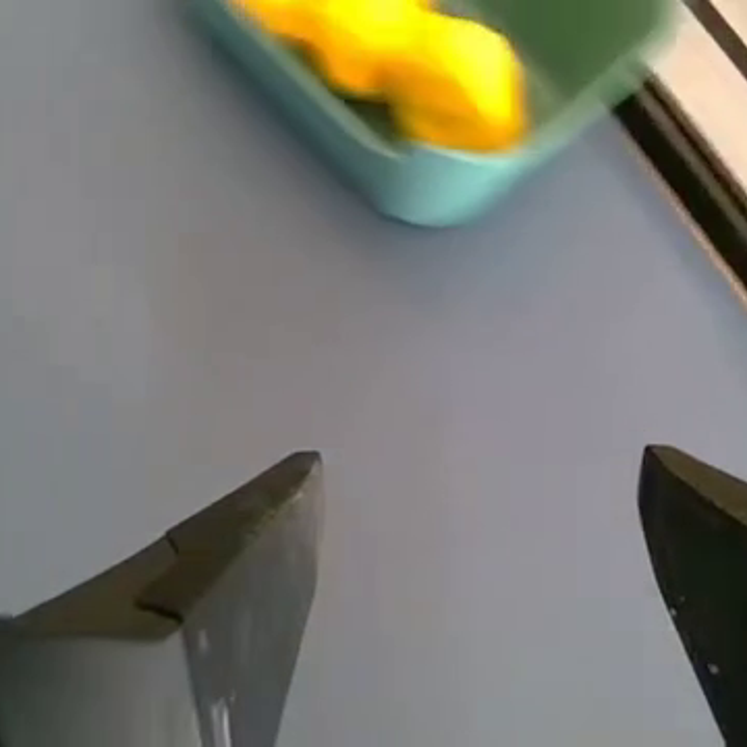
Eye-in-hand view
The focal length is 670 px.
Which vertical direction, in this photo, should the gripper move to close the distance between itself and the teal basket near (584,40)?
Up.
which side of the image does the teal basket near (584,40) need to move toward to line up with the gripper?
Left.
